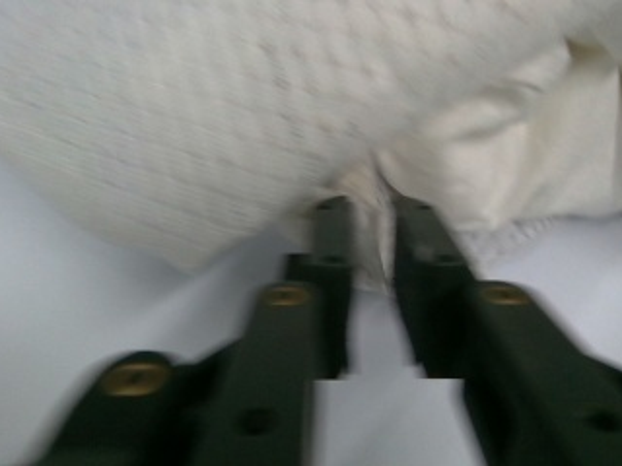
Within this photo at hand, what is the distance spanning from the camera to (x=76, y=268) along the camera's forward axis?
13.4cm

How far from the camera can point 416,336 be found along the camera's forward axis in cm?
8.5

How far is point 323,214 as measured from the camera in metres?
0.10

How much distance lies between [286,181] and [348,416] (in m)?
0.07

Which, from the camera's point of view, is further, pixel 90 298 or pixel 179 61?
pixel 90 298

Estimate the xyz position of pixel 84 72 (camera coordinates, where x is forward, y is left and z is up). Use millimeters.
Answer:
(90, 47, 33)

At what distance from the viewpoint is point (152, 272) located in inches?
5.38

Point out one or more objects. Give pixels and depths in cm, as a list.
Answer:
- white cloth (224, 127): 9.0 cm

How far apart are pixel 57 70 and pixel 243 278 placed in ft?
0.24

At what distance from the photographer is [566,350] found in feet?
0.19

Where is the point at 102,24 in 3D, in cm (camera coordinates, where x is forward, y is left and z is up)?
(8.8, 4.2, 4.2)

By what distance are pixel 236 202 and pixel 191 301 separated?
1.98 inches

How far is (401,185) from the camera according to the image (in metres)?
0.12

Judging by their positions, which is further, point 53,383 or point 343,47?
point 53,383

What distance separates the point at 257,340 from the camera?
0.208 feet

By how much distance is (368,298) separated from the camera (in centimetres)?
13.3

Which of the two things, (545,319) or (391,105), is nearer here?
(545,319)
